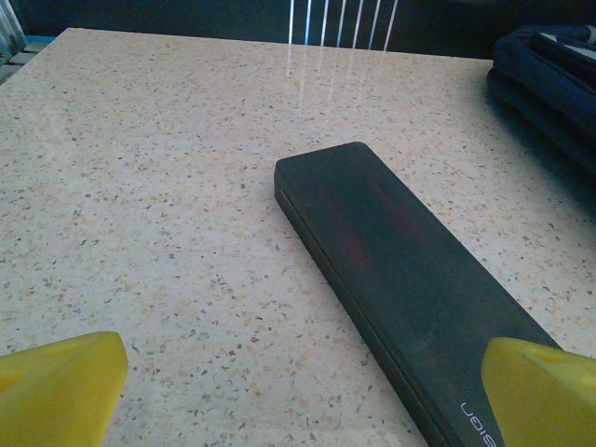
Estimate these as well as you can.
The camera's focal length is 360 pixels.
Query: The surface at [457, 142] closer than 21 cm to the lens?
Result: No.
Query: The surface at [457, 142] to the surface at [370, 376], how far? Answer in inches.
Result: Close to 8.6 in.
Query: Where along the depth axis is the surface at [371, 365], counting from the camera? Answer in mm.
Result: I'd say 171 mm.
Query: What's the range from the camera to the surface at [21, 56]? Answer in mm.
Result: 386 mm, roughly.
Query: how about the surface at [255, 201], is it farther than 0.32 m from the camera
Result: No.
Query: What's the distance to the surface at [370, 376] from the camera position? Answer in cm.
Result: About 16.7 cm from the camera.
